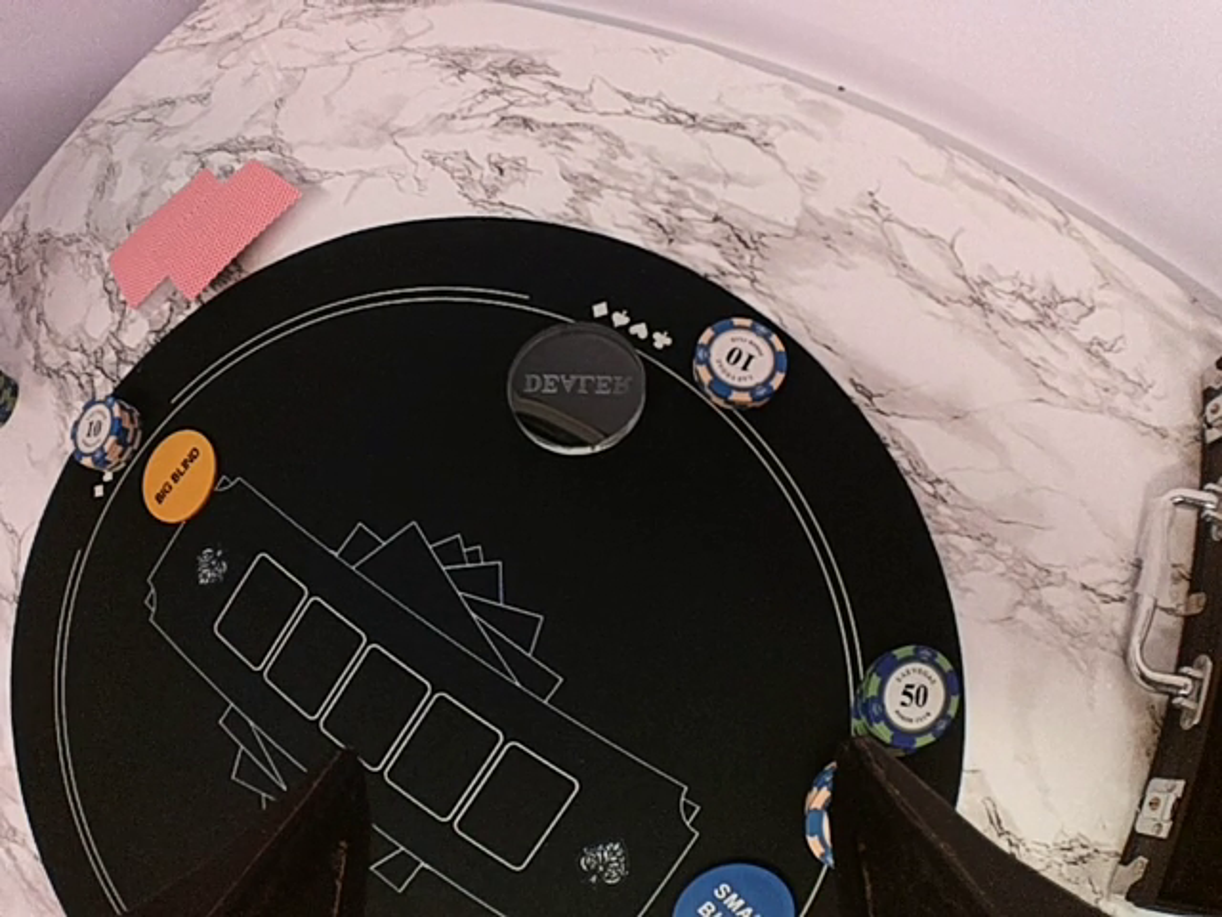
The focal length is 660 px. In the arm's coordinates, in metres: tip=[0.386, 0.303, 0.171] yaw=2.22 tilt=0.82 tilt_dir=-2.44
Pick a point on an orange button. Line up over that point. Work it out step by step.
Orange button: pixel (180, 472)
Spot straight below the gripper: (622, 733)
Gap right in the picture: about -0.219 m
Gap up in the picture: about 0.112 m
Picture right, in the arm's axes = (cos(yaw), sin(yaw)) = (cos(2.22), sin(2.22)) = (-0.605, 0.797)
Picture up, in the arm's axes = (-sin(yaw), cos(yaw)) = (-0.797, -0.605)
Move = gap right * picture right + gap up * picture up = -0.219 * (-0.605, 0.797) + 0.112 * (-0.797, -0.605) = (0.043, -0.242) m
New position = tip + move = (0.386, 0.303) + (0.043, -0.242) = (0.429, 0.061) m
Distance to move = sqrt(0.043^2 + (-0.242)^2) = 0.246 m
Lined up to begin with (within 0.02 m)? 0.246 >= 0.02, so no
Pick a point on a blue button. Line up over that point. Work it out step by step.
Blue button: pixel (736, 889)
Spot straight below the gripper: (622, 733)
Gap right in the picture: about 0.043 m
Gap up in the picture: about -0.067 m
Picture right, in the arm's axes = (cos(yaw), sin(yaw)) = (cos(2.22), sin(2.22)) = (-0.605, 0.797)
Picture up, in the arm's axes = (-sin(yaw), cos(yaw)) = (-0.797, -0.605)
Move = gap right * picture right + gap up * picture up = 0.043 * (-0.605, 0.797) + (-0.067) * (-0.797, -0.605) = (0.027, 0.075) m
New position = tip + move = (0.386, 0.303) + (0.027, 0.075) = (0.413, 0.378) m
Distance to move = sqrt(0.027^2 + 0.075^2) = 0.080 m
Lined up to begin with (within 0.02 m)? 0.080 >= 0.02, so no
